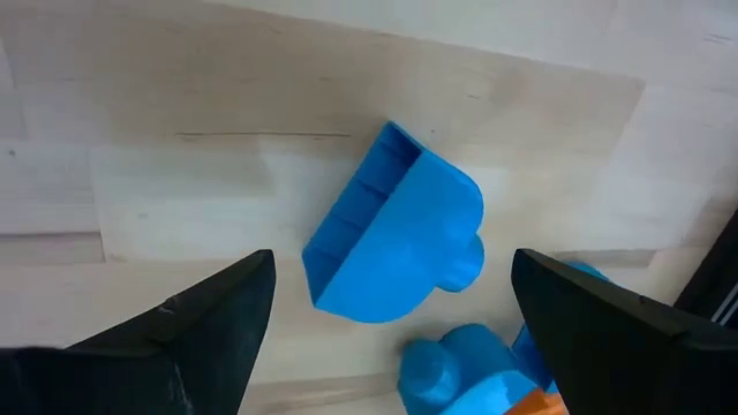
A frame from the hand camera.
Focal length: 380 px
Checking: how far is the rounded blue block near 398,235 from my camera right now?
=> Close to 12.1cm.
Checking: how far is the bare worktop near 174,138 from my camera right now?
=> Close to 11.9cm.
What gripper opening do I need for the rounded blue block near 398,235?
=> Close to 6.0cm.
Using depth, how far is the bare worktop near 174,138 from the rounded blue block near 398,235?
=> Roughly 7.8cm in a straight line.
